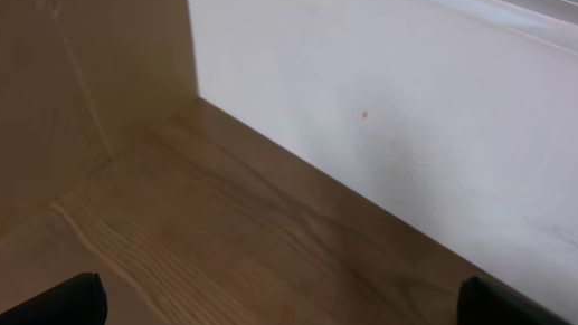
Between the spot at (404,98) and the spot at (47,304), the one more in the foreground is the spot at (47,304).
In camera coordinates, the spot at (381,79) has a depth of 49 centimeters.
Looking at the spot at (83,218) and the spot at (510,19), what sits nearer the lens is the spot at (510,19).
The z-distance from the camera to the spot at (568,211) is 44 centimeters.
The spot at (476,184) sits 49 centimeters from the camera.
